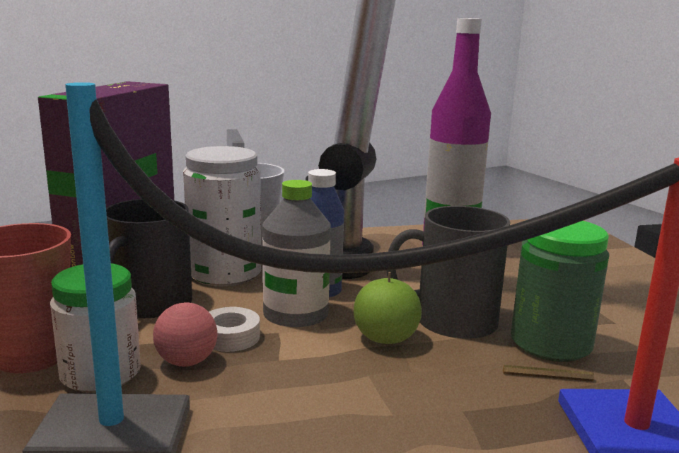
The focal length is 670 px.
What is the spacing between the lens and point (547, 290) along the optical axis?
611 mm

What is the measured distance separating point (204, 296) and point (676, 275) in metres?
0.479

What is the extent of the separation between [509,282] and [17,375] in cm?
54.3

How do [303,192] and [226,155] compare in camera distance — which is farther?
[226,155]

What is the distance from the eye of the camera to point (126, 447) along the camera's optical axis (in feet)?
1.547

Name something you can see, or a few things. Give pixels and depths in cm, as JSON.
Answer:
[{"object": "mug", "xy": [151, 255], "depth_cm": 67.3}]

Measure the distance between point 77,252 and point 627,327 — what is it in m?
0.605

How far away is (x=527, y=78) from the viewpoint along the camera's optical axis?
4.396m

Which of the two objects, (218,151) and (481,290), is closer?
(481,290)

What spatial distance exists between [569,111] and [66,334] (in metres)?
4.036

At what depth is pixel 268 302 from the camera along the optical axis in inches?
27.16

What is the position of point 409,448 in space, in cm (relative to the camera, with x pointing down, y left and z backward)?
(16.7, -5.3, -50.4)

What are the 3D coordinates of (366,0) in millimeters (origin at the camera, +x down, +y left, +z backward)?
(-240, -29, -711)

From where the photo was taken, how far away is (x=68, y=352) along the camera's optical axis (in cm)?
54.5

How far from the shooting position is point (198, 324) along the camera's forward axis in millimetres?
583

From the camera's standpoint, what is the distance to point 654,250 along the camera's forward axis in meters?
2.530

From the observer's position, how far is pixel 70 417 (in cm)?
50.3

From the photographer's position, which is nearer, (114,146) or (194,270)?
(114,146)
